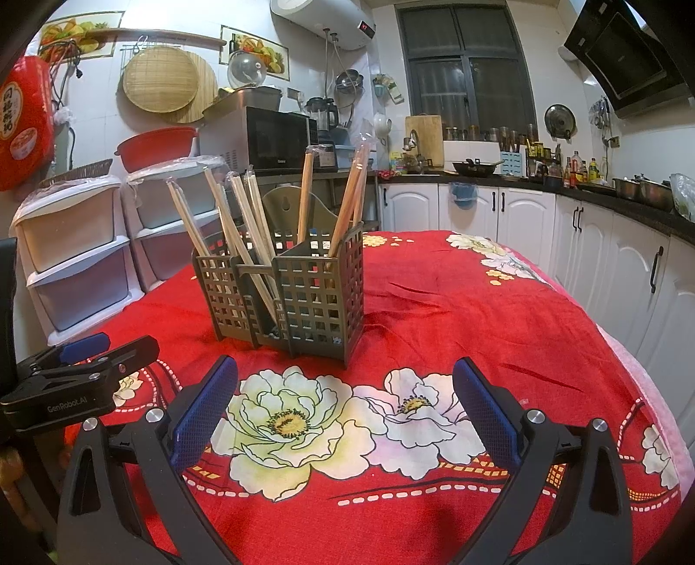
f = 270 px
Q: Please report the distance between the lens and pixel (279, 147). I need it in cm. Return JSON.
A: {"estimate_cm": 95.0}
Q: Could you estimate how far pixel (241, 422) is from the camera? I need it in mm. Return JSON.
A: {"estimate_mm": 177}
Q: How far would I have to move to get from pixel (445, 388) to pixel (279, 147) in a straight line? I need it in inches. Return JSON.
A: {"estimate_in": 41.2}
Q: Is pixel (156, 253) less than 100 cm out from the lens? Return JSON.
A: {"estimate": true}
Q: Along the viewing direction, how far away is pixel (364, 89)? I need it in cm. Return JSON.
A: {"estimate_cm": 173.9}
